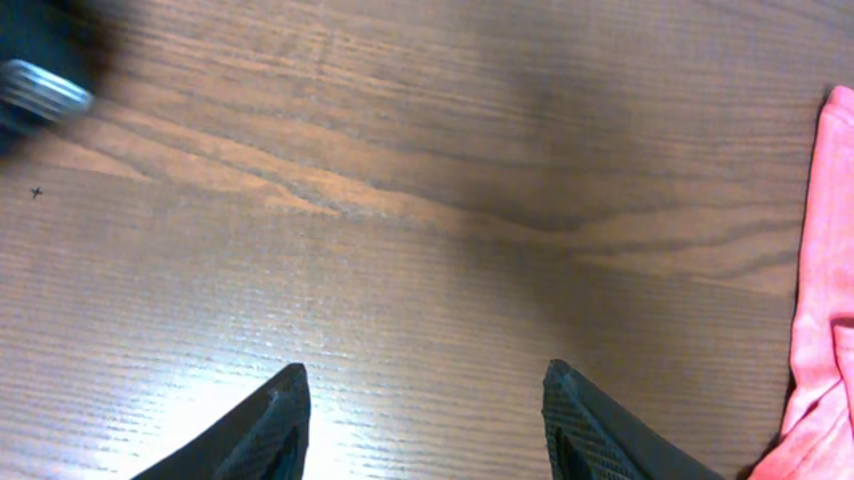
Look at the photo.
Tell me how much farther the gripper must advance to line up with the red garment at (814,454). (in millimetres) 102 millimetres in the pointing direction.
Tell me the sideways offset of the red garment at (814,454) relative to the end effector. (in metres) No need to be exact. About 0.22 metres right, I think.
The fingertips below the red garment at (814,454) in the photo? No.
